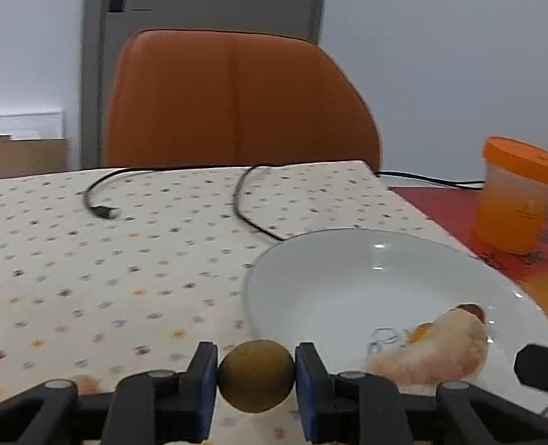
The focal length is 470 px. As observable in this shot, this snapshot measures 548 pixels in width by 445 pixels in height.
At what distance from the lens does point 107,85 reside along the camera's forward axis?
1539 mm

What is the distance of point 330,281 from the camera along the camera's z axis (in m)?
0.332

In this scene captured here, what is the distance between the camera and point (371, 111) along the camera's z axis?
1475 mm

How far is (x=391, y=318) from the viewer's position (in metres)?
0.319

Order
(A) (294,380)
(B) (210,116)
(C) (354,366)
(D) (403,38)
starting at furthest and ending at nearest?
(D) (403,38), (B) (210,116), (C) (354,366), (A) (294,380)

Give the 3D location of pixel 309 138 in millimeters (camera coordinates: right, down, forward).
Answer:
(59, -142, 785)

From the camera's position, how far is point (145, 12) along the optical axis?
1.480 metres

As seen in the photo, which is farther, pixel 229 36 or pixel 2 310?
pixel 229 36

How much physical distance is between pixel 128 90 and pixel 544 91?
0.824 meters

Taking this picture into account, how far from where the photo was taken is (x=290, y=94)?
763 millimetres

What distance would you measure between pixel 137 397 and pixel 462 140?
1.172 metres

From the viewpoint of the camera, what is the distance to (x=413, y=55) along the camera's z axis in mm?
1263

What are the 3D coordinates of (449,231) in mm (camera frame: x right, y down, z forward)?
(195, 8, 499)

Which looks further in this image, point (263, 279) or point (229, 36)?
point (229, 36)

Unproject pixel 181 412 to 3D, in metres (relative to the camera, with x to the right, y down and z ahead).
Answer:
(-0.020, 0.041, 0.096)

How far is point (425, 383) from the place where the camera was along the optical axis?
0.780 ft

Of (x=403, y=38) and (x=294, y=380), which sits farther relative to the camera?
(x=403, y=38)

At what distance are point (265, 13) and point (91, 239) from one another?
4.924 ft

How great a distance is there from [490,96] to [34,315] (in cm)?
106.3

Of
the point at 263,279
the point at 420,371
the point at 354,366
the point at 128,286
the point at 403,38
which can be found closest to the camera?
the point at 420,371

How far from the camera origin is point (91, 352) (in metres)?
0.256

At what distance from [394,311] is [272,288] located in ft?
0.314

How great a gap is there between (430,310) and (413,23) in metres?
1.145
